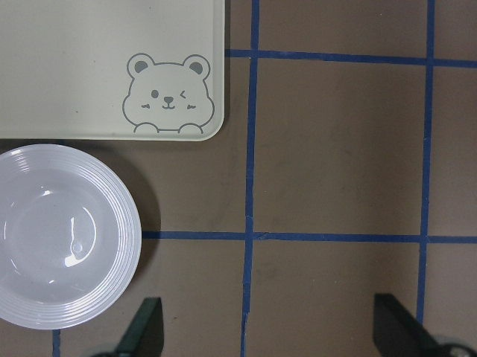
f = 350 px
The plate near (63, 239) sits 44.1 centimetres from the camera.
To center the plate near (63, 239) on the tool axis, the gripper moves 23.7 centimetres left and 5.1 centimetres down.
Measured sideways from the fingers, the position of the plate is 23.7 centimetres left.
